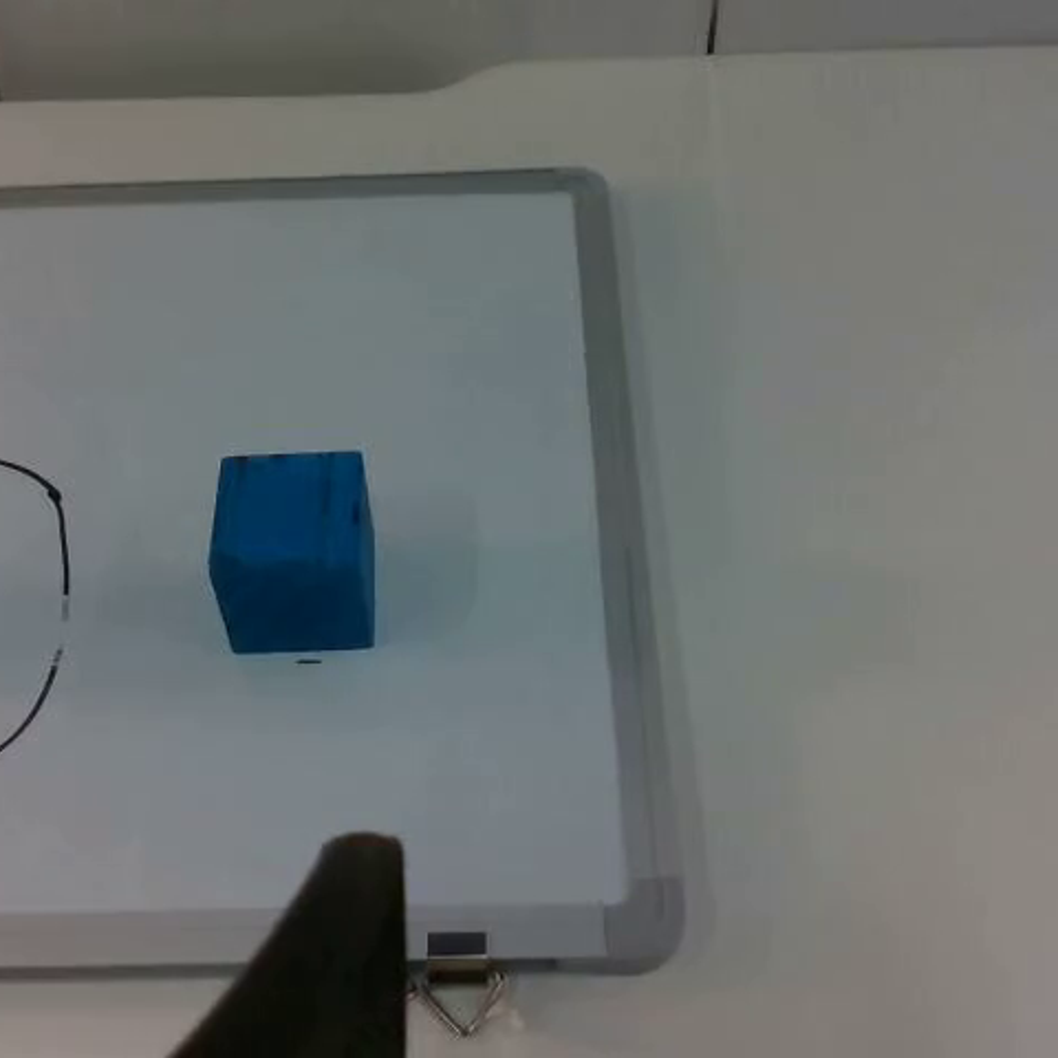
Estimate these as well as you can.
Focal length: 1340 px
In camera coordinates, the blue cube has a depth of 42.4 centimeters.
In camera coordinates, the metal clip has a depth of 38.7 centimeters.
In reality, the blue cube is 5.3 centimeters wide.
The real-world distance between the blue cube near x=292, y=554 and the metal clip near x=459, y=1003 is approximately 14.5 centimeters.
